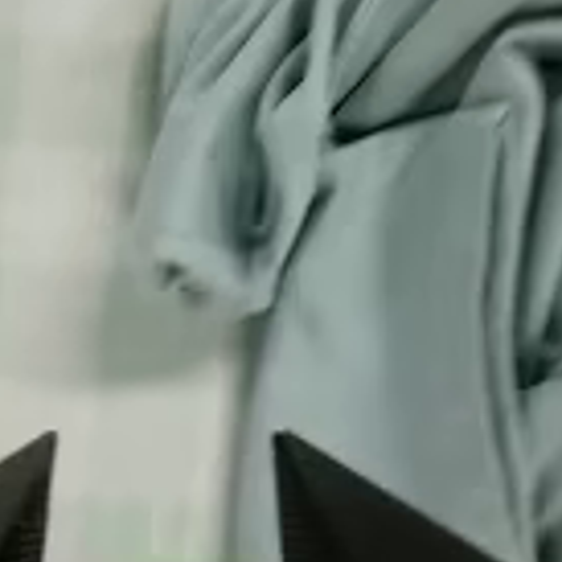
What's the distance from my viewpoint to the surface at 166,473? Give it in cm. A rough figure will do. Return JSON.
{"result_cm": 34}

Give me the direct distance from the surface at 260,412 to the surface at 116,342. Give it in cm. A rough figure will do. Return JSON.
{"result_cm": 6}

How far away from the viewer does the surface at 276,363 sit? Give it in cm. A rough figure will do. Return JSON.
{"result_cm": 35}

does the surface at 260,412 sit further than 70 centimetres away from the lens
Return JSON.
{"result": false}

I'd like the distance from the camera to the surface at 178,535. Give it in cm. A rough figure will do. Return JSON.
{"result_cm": 34}

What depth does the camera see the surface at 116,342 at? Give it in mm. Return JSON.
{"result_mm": 339}

